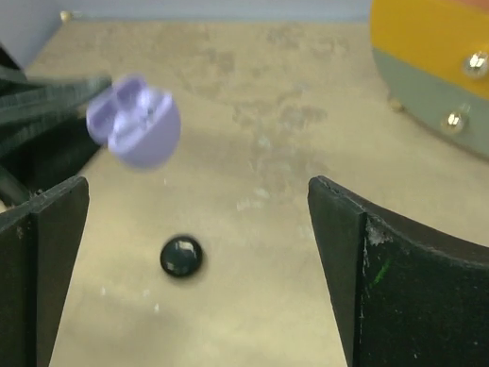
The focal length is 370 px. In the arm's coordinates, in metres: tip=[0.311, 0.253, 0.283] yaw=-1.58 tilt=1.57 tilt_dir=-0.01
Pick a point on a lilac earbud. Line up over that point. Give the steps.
Lilac earbud: pixel (132, 117)
Spot straight below the gripper: (284, 331)
Offset right in the image ≈ -0.044 m
Offset up in the image ≈ 0.063 m
Image right, in the arm's axes = (cos(yaw), sin(yaw)) = (cos(-1.58), sin(-1.58)) = (-0.009, -1.000)
Image up, in the arm's axes = (-sin(yaw), cos(yaw)) = (1.000, -0.009)
Move = offset right × image right + offset up × image up = -0.044 × (-0.009, -1.000) + 0.063 × (1.000, -0.009) = (0.063, 0.043) m
Goal = tip + move = (0.311, 0.253) + (0.063, 0.043) = (0.374, 0.296) m
Length of the move = √(0.063² + 0.043²) = 0.076 m
Lined up before moving (within 0.02 m)? 0.076 ≥ 0.02, so no
